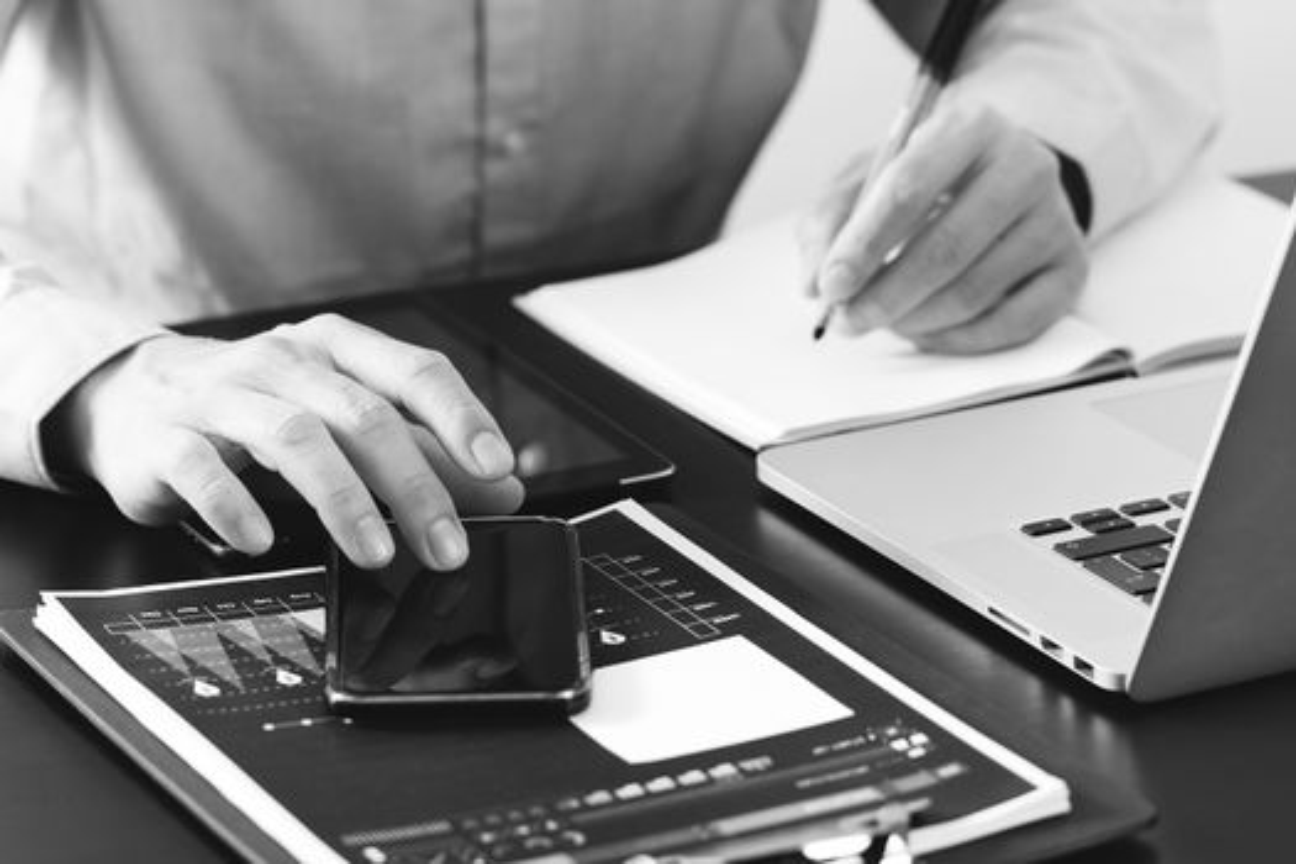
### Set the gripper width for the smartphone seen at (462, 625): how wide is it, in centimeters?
6.5 cm

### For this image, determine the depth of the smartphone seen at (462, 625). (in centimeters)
122.9 cm

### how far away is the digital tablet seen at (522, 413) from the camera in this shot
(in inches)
57.2 in

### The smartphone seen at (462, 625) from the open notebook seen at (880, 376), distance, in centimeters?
34.3 cm

